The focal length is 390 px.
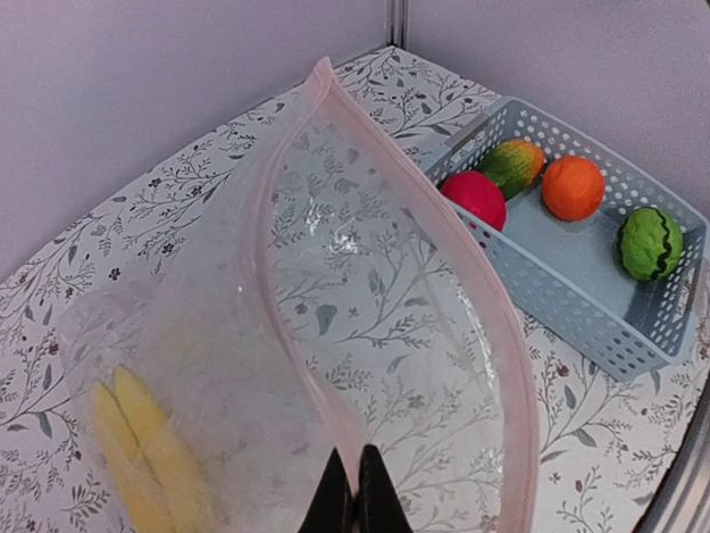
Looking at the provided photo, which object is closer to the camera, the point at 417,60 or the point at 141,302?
the point at 141,302

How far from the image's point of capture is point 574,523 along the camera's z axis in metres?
0.242

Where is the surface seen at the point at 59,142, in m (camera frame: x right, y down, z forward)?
(-0.374, -0.156, 0.375)

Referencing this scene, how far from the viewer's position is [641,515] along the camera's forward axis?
234mm

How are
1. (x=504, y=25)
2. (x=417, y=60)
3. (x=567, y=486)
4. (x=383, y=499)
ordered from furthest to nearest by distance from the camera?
1. (x=417, y=60)
2. (x=504, y=25)
3. (x=567, y=486)
4. (x=383, y=499)

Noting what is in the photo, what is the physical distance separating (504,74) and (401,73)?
0.588 ft

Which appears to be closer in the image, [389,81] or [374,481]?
[374,481]

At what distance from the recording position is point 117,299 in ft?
1.222

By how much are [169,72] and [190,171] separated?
0.141m

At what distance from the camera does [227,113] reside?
545 millimetres

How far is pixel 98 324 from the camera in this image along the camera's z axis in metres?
0.359

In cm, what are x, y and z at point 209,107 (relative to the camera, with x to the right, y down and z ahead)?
(-21.5, -23.5, 51.5)

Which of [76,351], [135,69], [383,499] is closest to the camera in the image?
[383,499]

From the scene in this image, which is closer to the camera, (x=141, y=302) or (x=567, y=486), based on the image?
(x=567, y=486)

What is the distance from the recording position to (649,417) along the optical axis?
0.928 ft

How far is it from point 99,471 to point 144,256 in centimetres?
24.4

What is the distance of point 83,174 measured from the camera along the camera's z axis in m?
0.427

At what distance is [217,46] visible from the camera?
1.503ft

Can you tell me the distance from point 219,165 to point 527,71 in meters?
0.501

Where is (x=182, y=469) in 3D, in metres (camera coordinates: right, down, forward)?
(-0.147, 0.174, 0.278)

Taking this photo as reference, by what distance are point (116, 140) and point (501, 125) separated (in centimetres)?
50.2

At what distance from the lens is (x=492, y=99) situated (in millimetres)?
550

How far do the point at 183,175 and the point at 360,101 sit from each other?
10.97 inches
